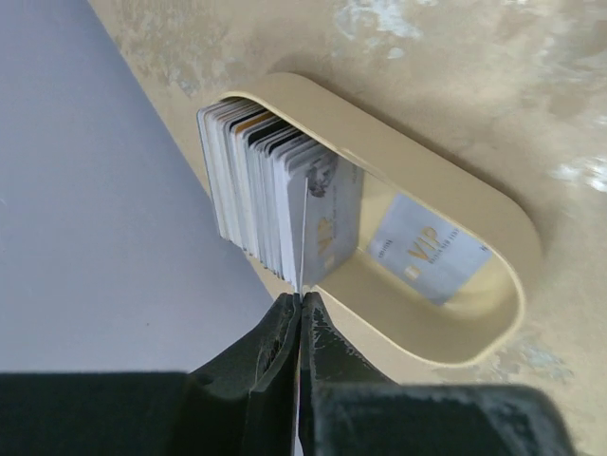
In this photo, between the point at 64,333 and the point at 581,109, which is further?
the point at 64,333

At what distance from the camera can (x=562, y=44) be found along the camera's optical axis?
142mm

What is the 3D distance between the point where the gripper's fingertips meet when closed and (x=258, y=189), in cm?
7.7

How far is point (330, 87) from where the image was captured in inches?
8.54

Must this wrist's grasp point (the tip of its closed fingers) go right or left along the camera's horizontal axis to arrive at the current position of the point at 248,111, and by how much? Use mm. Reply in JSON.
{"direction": "left", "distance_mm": 27}

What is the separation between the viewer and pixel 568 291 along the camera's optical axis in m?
0.194

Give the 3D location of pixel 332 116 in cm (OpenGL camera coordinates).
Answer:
(1.4, 5.3, -19.3)

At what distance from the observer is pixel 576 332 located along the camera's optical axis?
8.02 inches

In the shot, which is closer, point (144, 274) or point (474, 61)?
point (474, 61)

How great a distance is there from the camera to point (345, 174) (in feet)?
0.702

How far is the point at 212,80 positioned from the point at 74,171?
156 mm

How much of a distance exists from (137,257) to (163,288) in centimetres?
3.7

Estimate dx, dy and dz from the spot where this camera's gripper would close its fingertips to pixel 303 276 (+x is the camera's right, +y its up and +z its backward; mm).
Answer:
(1, -1, -83)

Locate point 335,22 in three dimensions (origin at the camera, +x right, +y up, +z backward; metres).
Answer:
(0.015, 0.098, -0.194)

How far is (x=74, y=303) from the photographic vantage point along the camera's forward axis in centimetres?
33.5

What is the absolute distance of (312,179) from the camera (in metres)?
0.196

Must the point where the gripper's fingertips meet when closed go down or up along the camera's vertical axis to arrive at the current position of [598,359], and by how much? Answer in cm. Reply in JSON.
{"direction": "down", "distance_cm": 4.3}

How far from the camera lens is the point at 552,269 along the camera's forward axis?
0.193 metres

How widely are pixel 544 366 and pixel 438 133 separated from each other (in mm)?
152

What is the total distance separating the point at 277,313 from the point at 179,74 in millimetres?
231

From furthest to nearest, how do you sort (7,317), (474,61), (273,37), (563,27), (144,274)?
(144,274) → (7,317) → (273,37) → (474,61) → (563,27)

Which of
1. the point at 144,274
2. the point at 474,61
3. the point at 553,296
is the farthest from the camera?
the point at 144,274

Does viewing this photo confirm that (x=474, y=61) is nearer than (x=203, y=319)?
Yes

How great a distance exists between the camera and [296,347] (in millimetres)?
91

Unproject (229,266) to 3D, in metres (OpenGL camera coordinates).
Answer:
(-0.077, -0.040, -0.427)

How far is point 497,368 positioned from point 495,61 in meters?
0.190

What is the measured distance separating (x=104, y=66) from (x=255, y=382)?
0.370 metres
